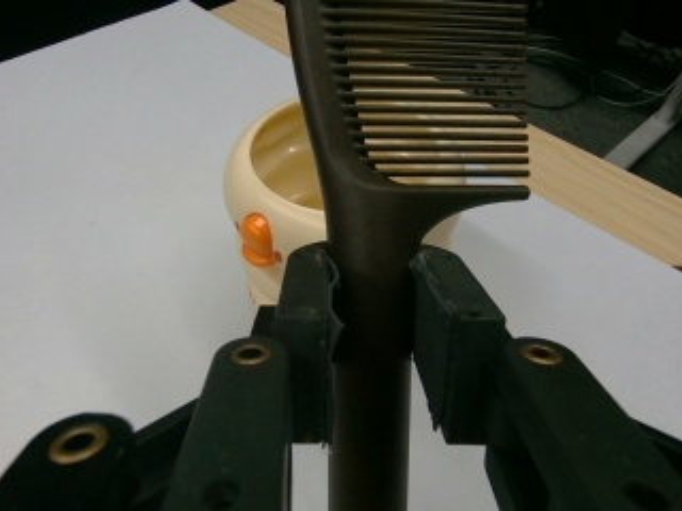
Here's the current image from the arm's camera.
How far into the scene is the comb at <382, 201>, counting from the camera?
The camera is 3.7 in from the comb at <382, 201>.

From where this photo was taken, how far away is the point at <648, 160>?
I'd say 52.2 in.

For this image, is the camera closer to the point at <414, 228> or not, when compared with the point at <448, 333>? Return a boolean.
false

